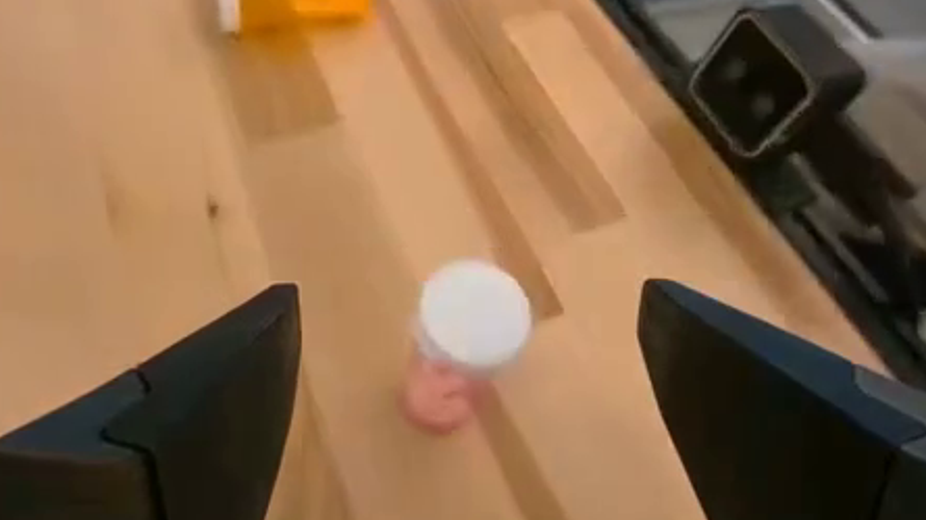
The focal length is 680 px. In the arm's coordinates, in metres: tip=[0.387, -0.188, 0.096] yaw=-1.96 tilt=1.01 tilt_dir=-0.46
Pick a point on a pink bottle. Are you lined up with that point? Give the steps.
Pink bottle: pixel (460, 344)
Where the gripper would land, going straight down: (400, 484)
Gap right in the image ~ 0.007 m
Gap up in the image ~ 0.015 m
Image right, in the arm's axes = (cos(yaw), sin(yaw)) = (cos(-1.96), sin(-1.96)) = (-0.379, -0.925)
Image up, in the arm's axes = (-sin(yaw), cos(yaw)) = (0.925, -0.379)
Move = gap right * image right + gap up * image up = 0.007 * (-0.379, -0.925) + 0.015 * (0.925, -0.379) = (0.011, -0.012) m
New position = tip + move = (0.387, -0.188) + (0.011, -0.012) = (0.398, -0.200) m
Distance to move = sqrt(0.011**2 + (-0.012)**2) = 0.016 m
Lined up (within 0.02 m)? 0.016 < 0.02, so yes
